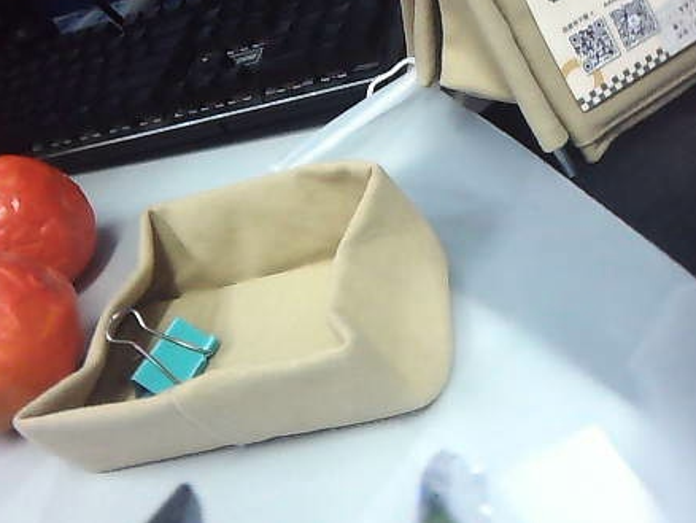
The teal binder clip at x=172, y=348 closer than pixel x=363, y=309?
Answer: No.
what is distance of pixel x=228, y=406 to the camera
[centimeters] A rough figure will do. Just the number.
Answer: 23
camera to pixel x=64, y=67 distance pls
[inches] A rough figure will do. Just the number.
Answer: 21
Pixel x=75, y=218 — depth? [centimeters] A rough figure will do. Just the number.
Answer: 36
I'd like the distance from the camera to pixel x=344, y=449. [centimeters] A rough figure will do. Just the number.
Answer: 25
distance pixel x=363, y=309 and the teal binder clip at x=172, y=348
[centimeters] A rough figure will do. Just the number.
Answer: 9
